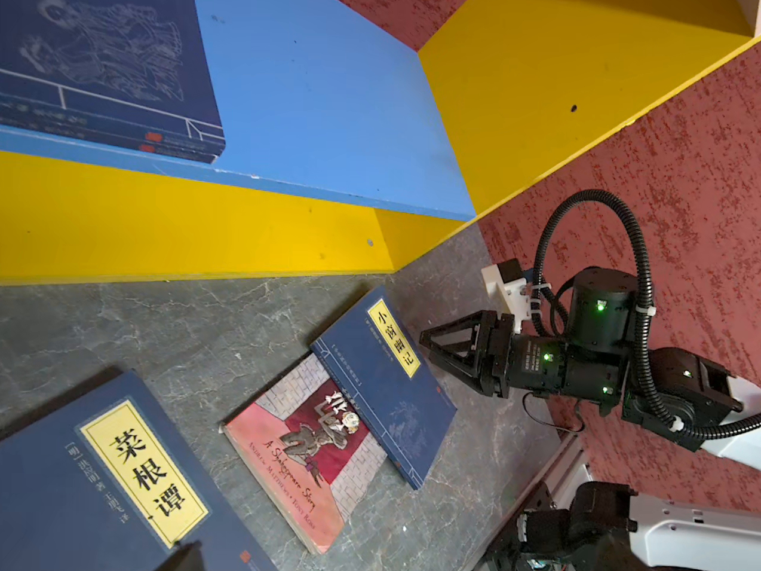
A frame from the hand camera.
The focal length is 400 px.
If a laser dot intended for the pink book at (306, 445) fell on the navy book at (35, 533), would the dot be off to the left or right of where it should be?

left

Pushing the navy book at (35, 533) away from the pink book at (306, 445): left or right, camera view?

left

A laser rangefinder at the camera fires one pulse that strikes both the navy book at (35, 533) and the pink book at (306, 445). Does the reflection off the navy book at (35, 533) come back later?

no

